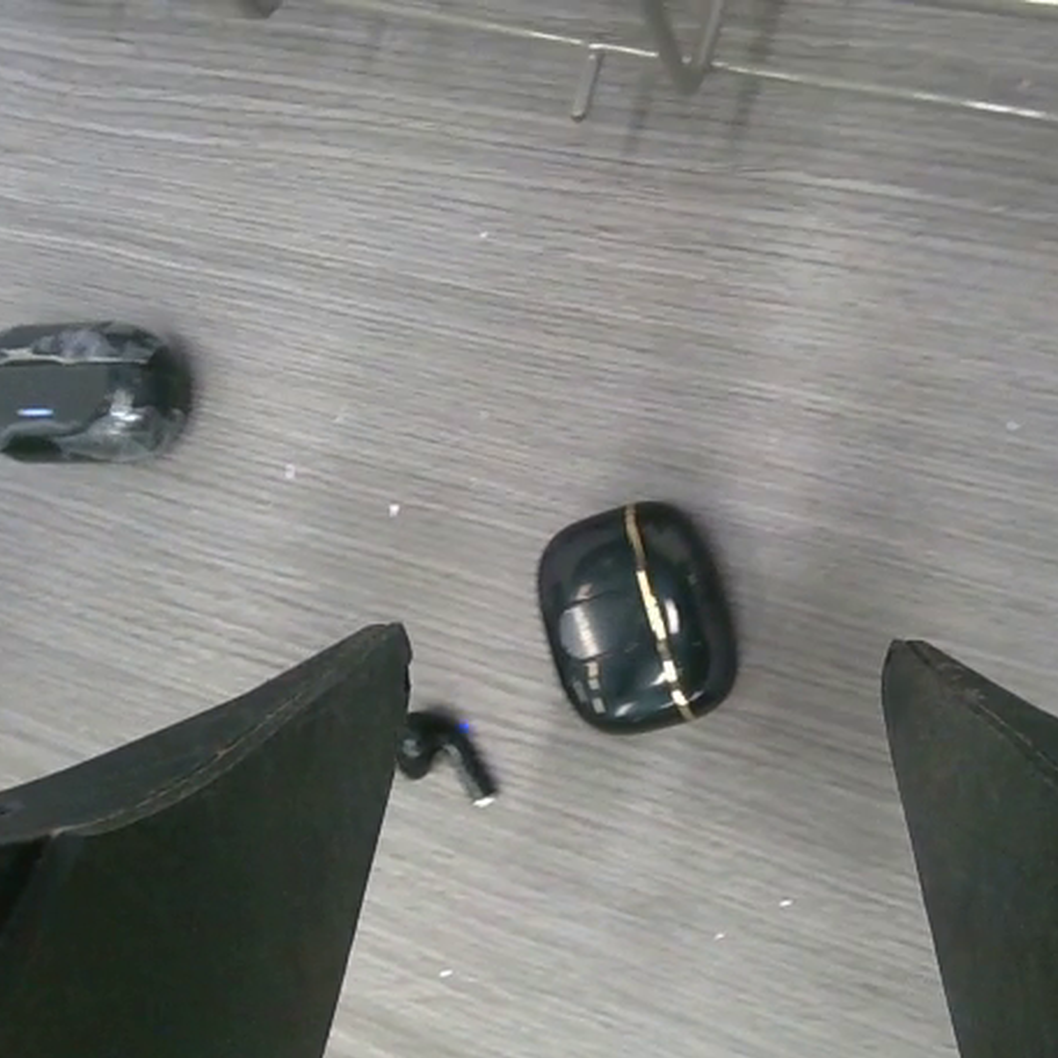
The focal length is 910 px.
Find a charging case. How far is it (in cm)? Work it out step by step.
Pixel: (636, 618)
Endpoints: (606, 511), (668, 725)
Size in pixels = √((668 - 606)² + (725 - 511)²) = 223 px
True size ≈ 5.2 cm
Depth = focal length × true size / size in pixels = 910 × 5.2 / 223 = 21.2 cm
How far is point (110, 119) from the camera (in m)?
0.273
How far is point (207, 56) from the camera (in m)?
0.266
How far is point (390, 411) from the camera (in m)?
0.248
